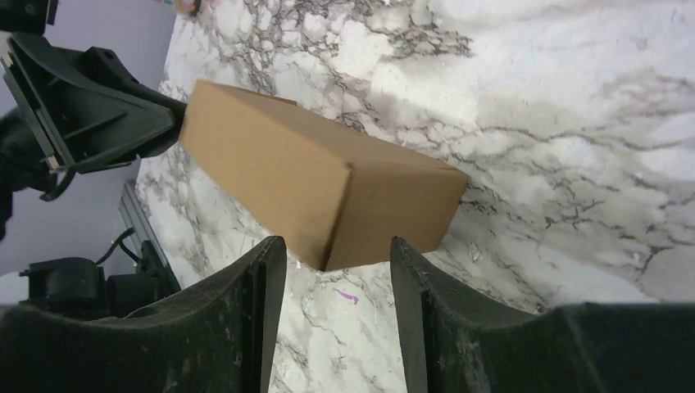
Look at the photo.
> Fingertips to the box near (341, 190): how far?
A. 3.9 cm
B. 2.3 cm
B. 2.3 cm
